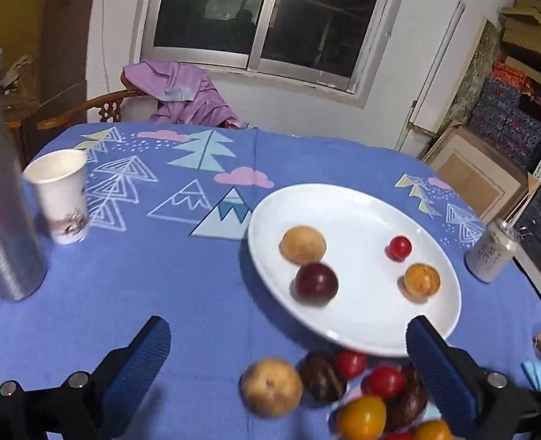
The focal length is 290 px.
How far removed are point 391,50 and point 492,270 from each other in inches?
50.59

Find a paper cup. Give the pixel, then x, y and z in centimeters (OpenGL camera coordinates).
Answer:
(59, 194), at (-20.4, 2.8, -22.5)

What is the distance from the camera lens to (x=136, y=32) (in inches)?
40.13

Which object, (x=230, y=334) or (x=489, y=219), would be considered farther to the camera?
(x=489, y=219)

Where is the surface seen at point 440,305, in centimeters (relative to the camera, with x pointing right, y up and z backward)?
(19.4, -9.6, -27.9)

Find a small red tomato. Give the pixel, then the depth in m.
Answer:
(399, 248), 0.329 m

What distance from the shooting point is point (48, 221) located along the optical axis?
237 mm

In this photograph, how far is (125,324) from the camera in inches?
8.40

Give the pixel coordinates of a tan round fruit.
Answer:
(302, 244)

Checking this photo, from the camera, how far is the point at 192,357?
0.675 feet

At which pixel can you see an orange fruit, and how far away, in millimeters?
(421, 282), 276 millimeters

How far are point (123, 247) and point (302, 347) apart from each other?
0.207 metres

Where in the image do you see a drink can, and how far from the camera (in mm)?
(492, 253), 338 mm

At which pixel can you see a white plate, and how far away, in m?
(353, 324), 0.252 m

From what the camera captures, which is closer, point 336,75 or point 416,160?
point 416,160

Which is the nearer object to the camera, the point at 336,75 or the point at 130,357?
the point at 130,357

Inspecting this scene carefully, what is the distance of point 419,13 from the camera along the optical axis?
1038mm

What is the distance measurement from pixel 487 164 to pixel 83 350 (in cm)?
156.2

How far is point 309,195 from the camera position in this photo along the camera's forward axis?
38.2 cm

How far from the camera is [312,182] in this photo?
1.520 feet

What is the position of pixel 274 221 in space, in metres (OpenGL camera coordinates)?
(0.005, -0.002, -0.332)

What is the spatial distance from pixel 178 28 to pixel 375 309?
4.844 feet

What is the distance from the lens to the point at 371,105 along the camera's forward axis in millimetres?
1380
